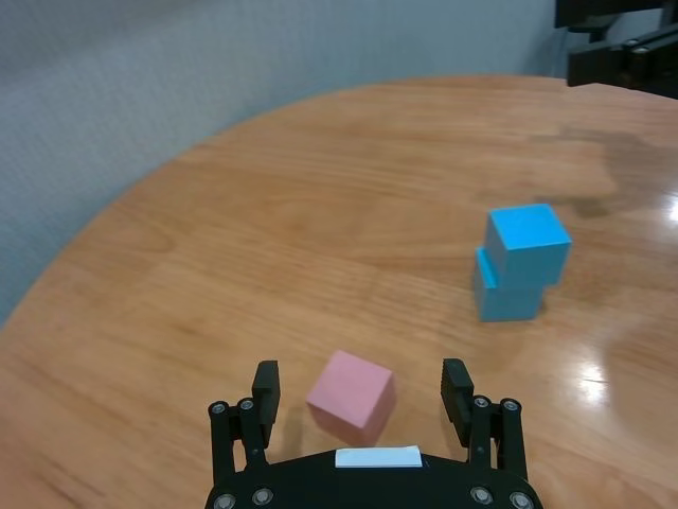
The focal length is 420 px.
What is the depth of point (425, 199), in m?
0.322
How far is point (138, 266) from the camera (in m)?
0.322
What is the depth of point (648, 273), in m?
0.241
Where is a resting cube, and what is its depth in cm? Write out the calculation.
Pixel: (352, 400)
Edges: (333, 433), (373, 363)
Size in the image = √((373 - 333)² + (433 - 363)²) = 81 px
True size ≈ 3.8 cm
Depth = focal length × true size / size in the image = 420 × 3.8 / 81 = 19.7 cm
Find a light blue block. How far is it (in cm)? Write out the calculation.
Pixel: (528, 243)
Edges: (487, 251), (570, 242)
Size in the image = √((570 - 487)² + (251 - 242)²) = 83 px
True size ≈ 3.9 cm
Depth = focal length × true size / size in the image = 420 × 3.9 / 83 = 19.7 cm
